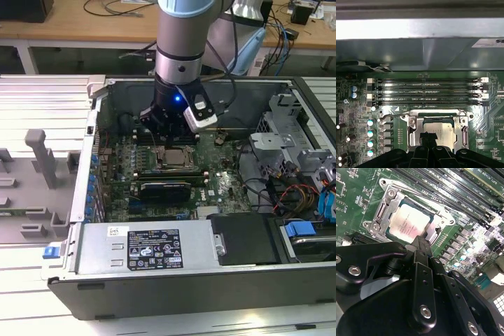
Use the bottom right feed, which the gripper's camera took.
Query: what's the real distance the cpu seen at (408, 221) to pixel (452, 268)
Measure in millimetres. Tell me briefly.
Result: 108 millimeters or so.
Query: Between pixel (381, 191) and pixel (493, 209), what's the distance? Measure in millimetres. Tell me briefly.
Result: Looks like 135 millimeters.
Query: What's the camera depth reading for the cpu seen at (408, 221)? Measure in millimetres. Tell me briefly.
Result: Depth: 171 millimeters.
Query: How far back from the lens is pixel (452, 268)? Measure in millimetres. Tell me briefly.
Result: 228 millimeters, roughly.
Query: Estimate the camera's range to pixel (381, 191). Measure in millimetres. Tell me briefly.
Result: Pixel (381, 191) sits about 157 millimeters away.
